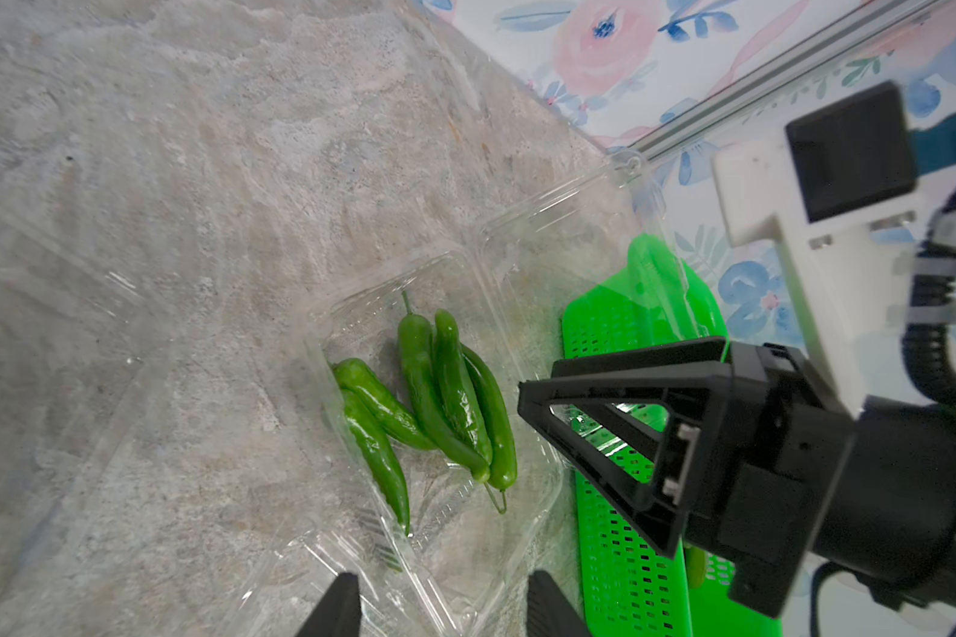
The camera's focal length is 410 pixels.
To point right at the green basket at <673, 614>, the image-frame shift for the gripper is down.
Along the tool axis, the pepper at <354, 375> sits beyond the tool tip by 12.9 cm.
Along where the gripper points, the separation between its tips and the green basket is 10.9 cm.
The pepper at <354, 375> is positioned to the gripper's left.
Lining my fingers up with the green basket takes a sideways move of 15.6 cm right.
